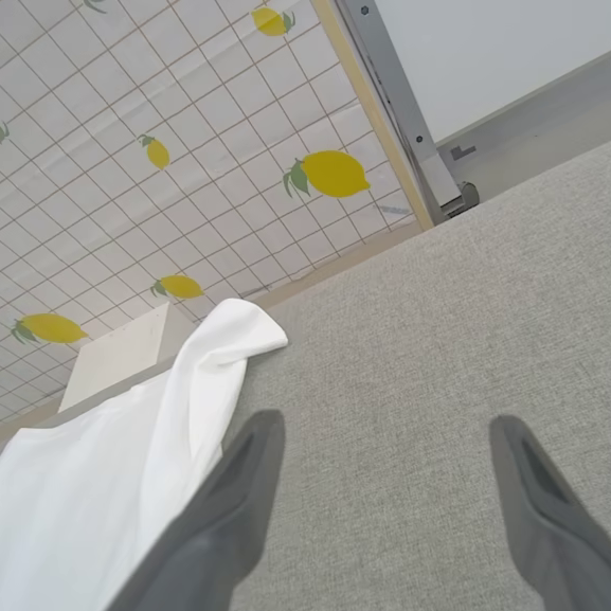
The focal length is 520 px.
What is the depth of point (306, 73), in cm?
65.2
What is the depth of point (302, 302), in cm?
36.7
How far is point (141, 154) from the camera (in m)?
0.707
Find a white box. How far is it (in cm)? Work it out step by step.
Location: (120, 355)
Endpoints: (68, 382), (191, 320)
Span in pixels = sqrt((191 - 68)**2 + (382 - 320)**2) = 138 px
True span ~ 23.7 cm
Depth = focal length * true span / span in pixels = 520 * 23.7 / 138 = 89.3 cm
